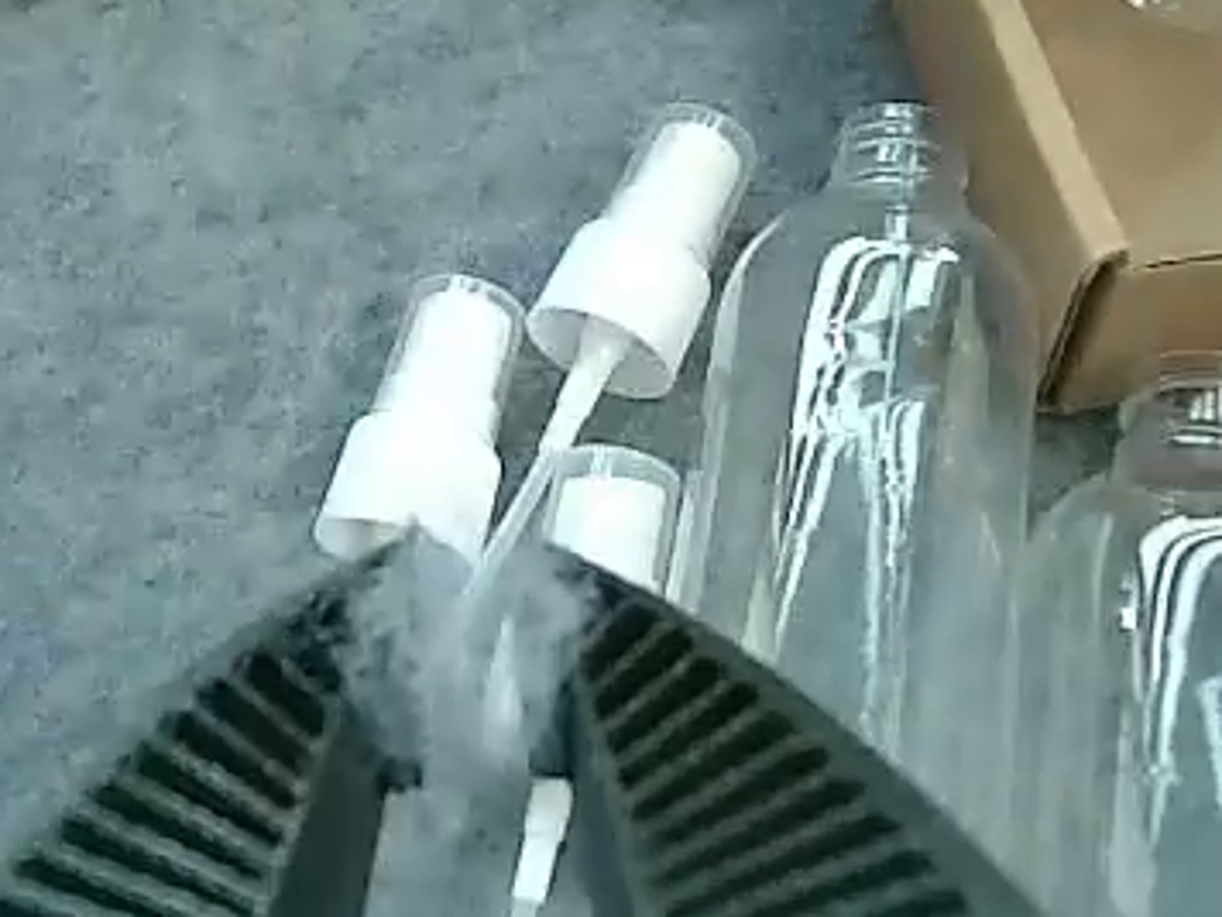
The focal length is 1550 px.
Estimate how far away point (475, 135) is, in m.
0.258
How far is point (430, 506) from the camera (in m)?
0.208
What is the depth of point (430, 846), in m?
0.204
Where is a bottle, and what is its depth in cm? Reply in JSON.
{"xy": [870, 372], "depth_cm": 19.4}
